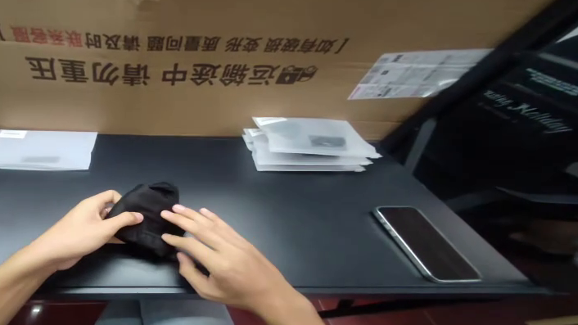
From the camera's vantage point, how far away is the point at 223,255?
0.263 m

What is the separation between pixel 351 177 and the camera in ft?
2.159

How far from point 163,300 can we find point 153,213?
0.219 m

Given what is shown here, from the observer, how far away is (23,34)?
26.2 cm

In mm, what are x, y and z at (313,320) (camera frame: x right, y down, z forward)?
(27, 211, 293)

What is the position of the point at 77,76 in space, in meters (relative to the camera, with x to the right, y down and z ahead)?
(-0.301, -0.189, 0.335)

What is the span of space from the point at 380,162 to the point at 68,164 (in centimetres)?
63.5

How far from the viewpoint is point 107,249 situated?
11.14 inches

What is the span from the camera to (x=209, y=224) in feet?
0.950

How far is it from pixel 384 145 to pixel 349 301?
562mm

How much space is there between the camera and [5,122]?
0.338 meters

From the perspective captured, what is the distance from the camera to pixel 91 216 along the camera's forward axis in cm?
22.5

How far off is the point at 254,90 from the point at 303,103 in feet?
0.391

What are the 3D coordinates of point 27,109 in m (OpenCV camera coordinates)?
(-0.438, -0.145, 0.344)

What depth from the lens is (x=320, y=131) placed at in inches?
22.36

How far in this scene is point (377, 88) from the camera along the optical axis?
0.636m

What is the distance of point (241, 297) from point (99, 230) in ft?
0.567
